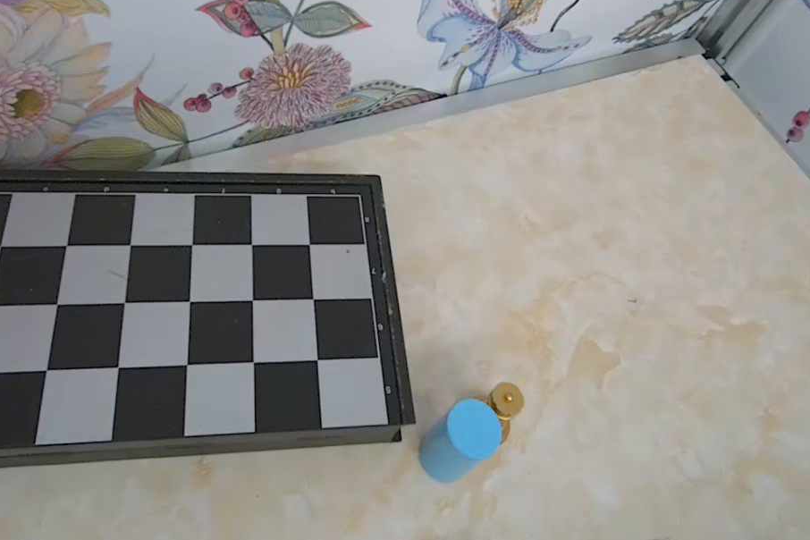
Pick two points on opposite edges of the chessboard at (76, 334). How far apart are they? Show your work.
Real size ≈ 16.1 cm
Edges: (66, 175), (84, 459)
Size in pixels = √((84 - 66)² + (459 - 175)²) = 285 px
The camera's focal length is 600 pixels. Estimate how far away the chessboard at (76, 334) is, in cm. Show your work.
Distance = focal length × real size / size in pixels = 600 × 16.1 / 285 = 33.9 cm
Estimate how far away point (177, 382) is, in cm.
32.1
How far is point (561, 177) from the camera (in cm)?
48.4
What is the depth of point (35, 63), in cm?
34.7
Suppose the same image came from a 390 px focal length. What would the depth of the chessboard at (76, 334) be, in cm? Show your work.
Distance = focal length × real size / size in pixels = 390 × 16.1 / 285 = 22.0 cm
